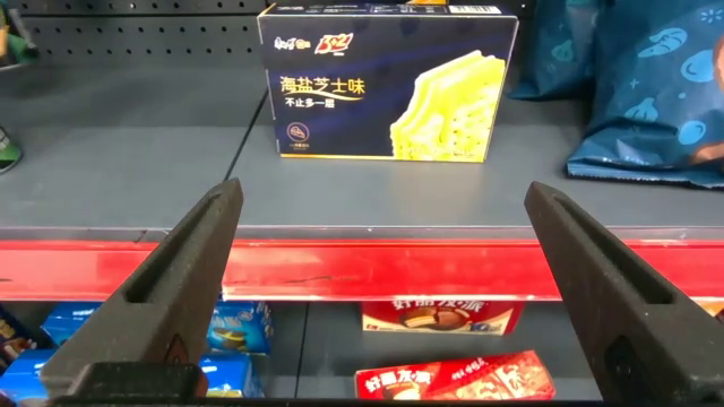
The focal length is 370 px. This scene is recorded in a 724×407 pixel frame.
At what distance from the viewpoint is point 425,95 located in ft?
0.957

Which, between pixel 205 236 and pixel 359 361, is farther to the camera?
pixel 359 361

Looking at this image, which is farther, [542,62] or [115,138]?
[542,62]

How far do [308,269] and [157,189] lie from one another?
0.437 ft

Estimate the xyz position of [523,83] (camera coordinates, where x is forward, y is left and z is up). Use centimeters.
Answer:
(42.6, -18.9, 14.0)

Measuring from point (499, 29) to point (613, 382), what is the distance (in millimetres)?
243

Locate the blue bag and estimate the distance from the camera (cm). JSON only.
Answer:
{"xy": [645, 84], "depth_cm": 27.0}

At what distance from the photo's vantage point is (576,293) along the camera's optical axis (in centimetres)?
9.6

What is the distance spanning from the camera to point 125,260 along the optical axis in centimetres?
23.5

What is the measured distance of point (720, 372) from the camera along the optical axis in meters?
0.062

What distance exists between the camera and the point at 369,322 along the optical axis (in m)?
0.640

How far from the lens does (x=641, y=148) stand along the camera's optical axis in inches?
10.79

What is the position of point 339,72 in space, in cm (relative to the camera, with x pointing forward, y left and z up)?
(27.5, 1.5, 9.7)

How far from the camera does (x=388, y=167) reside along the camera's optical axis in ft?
1.012

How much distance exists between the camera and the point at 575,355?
61.2 centimetres

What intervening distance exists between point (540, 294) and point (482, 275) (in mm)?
43

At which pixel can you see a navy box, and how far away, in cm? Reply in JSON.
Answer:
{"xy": [389, 84], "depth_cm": 28.3}

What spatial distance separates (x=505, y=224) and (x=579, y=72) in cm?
24.2

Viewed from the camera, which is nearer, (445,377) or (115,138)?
(115,138)
